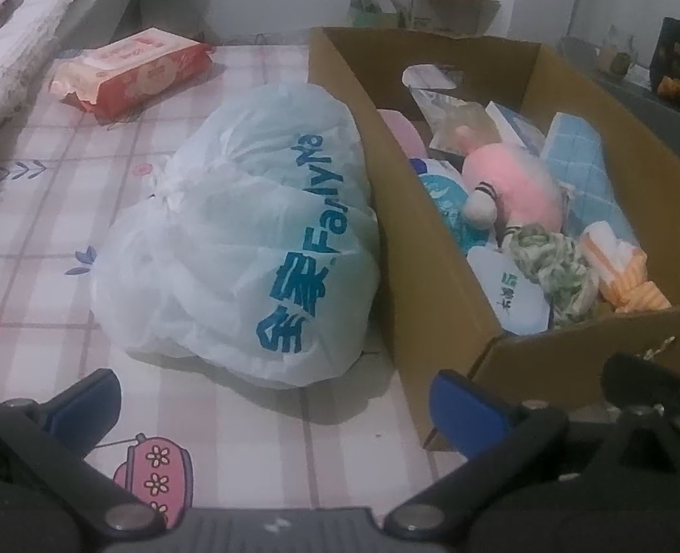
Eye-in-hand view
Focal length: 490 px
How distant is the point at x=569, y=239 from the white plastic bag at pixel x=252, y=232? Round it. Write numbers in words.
Twenty-two centimetres

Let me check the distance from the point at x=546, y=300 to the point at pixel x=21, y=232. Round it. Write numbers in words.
Forty-three centimetres

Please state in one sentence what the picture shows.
The picture shows a filled white plastic bag with blue-green lettering beside an open cardboard box of assorted items on a plaid-covered surface, with dark gripper parts visible in the foreground.

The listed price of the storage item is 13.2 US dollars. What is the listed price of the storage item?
The listed price of the storage item is 13.2 US dollars.

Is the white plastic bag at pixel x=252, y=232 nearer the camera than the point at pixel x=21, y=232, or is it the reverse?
The white plastic bag

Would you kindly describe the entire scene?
A surface covered with a pale plaid cloth holds a filled white plastic bag, an open cardboard box, and a red and white package toward the back left. The box contains a variety of items, including a pink plush-like object, a blue checked item, and an orange and white striped item. Dark gripper parts with blue pads extend into the lower part of the view.

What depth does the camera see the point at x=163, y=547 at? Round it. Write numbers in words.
Five centimetres

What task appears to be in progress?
Possibly sorting or packing household items

